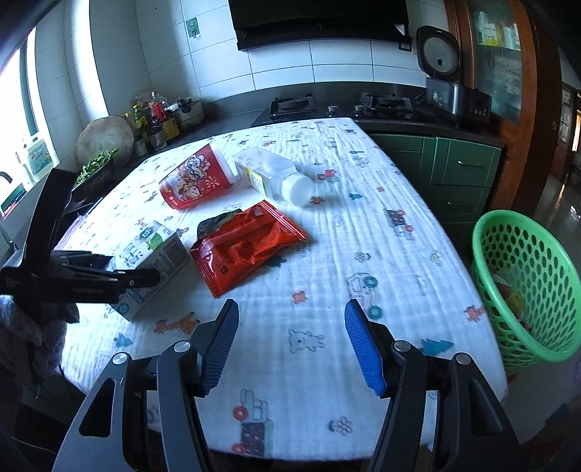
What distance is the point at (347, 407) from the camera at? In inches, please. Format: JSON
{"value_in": 4.5}
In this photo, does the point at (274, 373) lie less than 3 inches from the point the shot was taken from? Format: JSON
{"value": false}
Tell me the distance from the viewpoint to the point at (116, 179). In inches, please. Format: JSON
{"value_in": 25.8}
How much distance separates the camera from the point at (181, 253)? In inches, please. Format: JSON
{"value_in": 8.7}
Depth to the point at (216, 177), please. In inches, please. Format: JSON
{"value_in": 12.1}
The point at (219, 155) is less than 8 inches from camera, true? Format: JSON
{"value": false}
